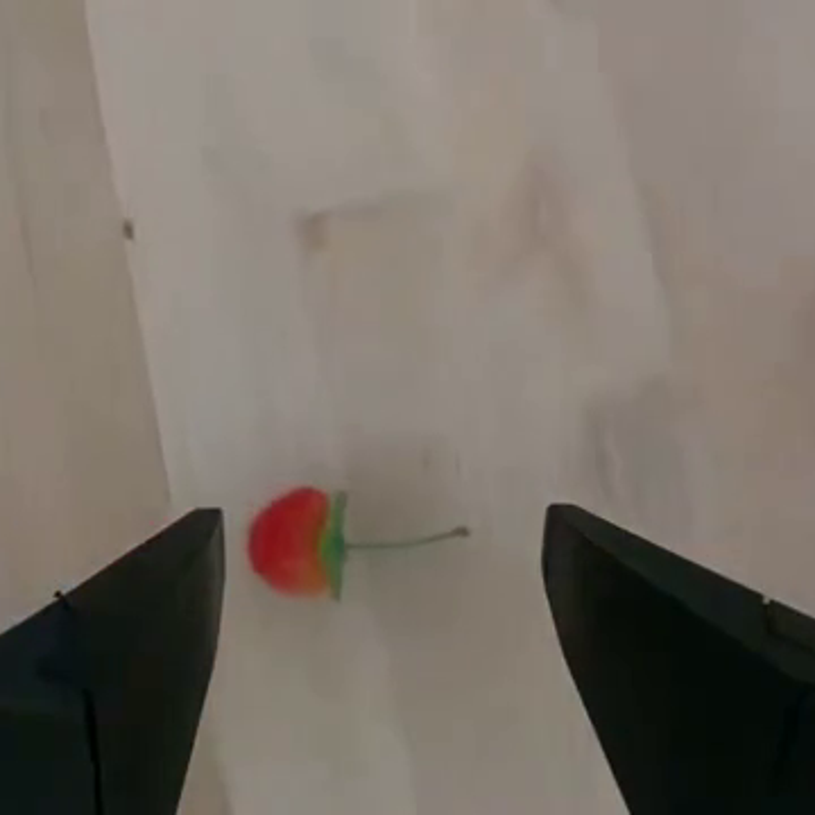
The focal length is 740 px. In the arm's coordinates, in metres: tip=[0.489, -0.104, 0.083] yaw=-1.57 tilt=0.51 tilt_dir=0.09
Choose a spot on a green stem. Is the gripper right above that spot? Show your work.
Green stem: at (460, 530)
Where the gripper would land: (367, 529)
Error right in the image ≈ 0.024 m
Error up in the image ≈ -0.001 m
Image right, in the arm's axes = (cos(yaw), sin(yaw)) = (cos(-1.57), sin(-1.57)) = (0.001, -1.000)
Image up, in the arm's axes = (-sin(yaw), cos(yaw)) = (1.000, 0.001)
Move = error right * image right + error up * image up = 0.024 * (0.001, -1.000) + (-0.001) * (1.000, 0.001) = (-0.001, -0.024) m
Target = tip + move = (0.489, -0.104) + (-0.001, -0.024) = (0.488, -0.128) m
Length of the move = sqrt((-0.001)^2 + (-0.024)^2) = 0.024 m
Lined up (within 0.02 m)? 0.024 >= 0.02, so no
